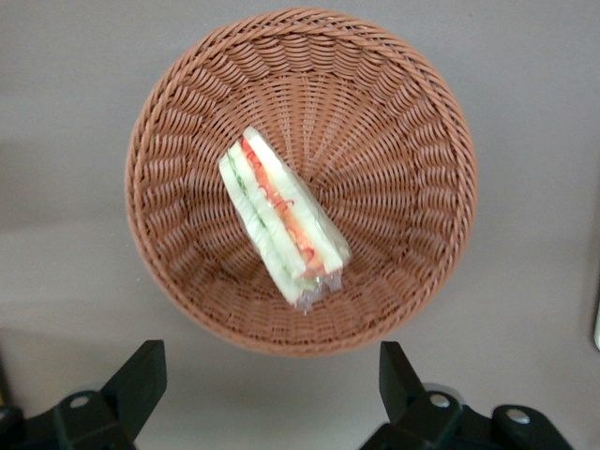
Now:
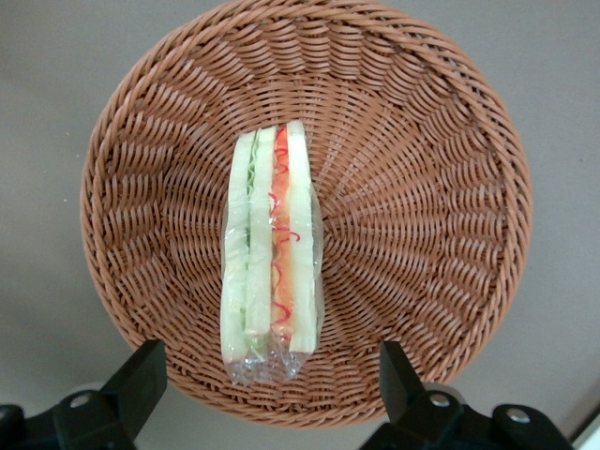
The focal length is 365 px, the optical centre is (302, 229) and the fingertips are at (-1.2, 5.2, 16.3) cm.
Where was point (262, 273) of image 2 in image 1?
[281, 237]
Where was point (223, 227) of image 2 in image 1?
[240, 221]
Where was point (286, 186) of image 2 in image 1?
[265, 174]
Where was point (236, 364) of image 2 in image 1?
[299, 300]
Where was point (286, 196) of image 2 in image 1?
[269, 180]
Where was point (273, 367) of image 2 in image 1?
[323, 290]
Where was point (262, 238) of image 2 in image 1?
[270, 216]
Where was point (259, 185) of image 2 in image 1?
[249, 185]
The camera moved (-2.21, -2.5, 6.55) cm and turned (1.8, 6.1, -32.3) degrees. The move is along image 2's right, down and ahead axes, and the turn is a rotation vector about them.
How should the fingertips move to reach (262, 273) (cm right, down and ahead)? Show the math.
Match in image 1: (281, 237)
Lens distortion: small
With the camera's turn undone = (281, 237) rotated by (-1.8, -6.1, 32.3) degrees = (239, 225)
Disparity in y = 225 - 273 = -48 px
Pixels from centre = 225 - 229 = -4 px
Depth = (focal length * move down - pixels from centre * move ahead) / disparity = (365 * (-2.5) - (-4) * 6.55) / (-48) = (-912.5 - (-26.2)) / (-48) = -886.3 / (-48) = 18.5 cm
Right of the camera = (x - centre x) * depth / focal length = (262 - 302) * 18.5 / 365 = -2.0 cm
Down from the camera = (y - centre y) * depth / focal length = (273 - 229) * 18.5 / 365 = 2.2 cm
Offset = (right, down, depth) - fingertips = (-2.0, 2.2, 18.5) - (-1.2, 5.2, 16.3) = (-0.8, -3.0, 2.2) cm
Between the fingers? no
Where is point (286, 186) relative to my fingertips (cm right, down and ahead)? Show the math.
Match in image 1: (265, 174)
Lens distortion: small
With the camera's turn undone = (265, 174) rotated by (-1.8, -6.1, 32.3) degrees = (260, 163)
Disparity in x = 260 - 286 = -26 px
Pixels from centre = 260 - 302 = -42 px
Depth = (focal length * move right - pixels from centre * move ahead) / disparity = (365 * (-2.21) - (-42) * 6.55) / (-26) = (-806.65 - (-275.1)) / (-26) = -531.55 / (-26) = 20.4 cm
Right of the camera = (x - centre x) * depth / focal length = (286 - 302) * 20.4 / 365 = -0.9 cm
Down from the camera = (y - centre y) * depth / focal length = (186 - 229) * 20.4 / 365 = -2.4 cm
Offset = (right, down, depth) - fingertips = (-0.9, -2.4, 20.4) - (-1.2, 5.2, 16.3) = (0.3, -7.6, 4.1) cm
Between the fingers? no
